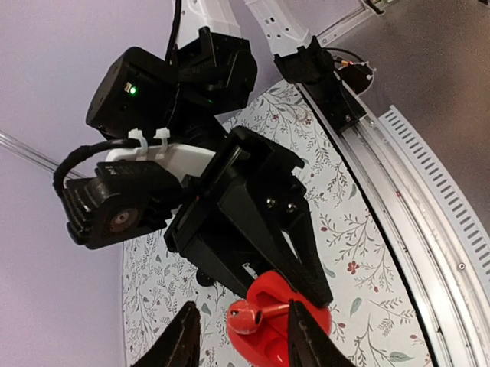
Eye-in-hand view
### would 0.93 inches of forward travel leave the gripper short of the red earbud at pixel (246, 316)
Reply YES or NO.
NO.

